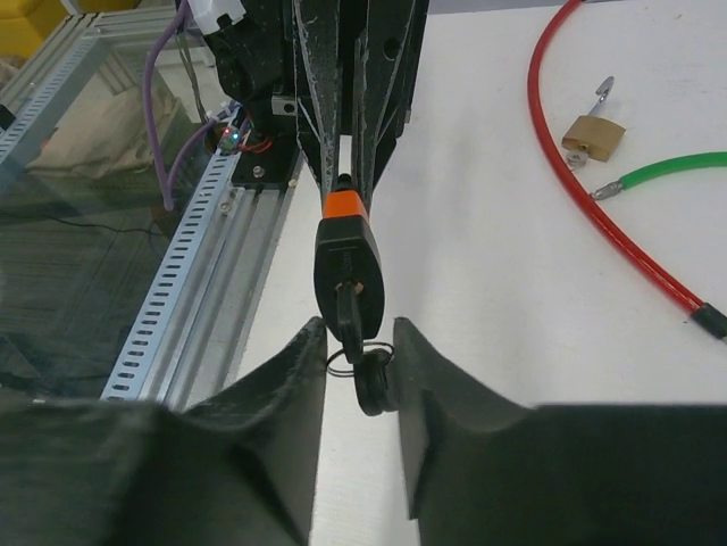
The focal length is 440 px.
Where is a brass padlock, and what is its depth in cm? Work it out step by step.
Position in the image: (594, 135)
Edges: (584, 115), (619, 140)
Size in the image = sqrt((619 - 584)**2 + (140 - 115)**2) = 43 px
Real size ~ 4.5 cm
Distance = focal length * real size / size in the image = 440 * 4.5 / 43 = 46.0 cm
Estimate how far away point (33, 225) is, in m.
0.559
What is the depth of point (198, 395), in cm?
38.7
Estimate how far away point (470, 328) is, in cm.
37.3
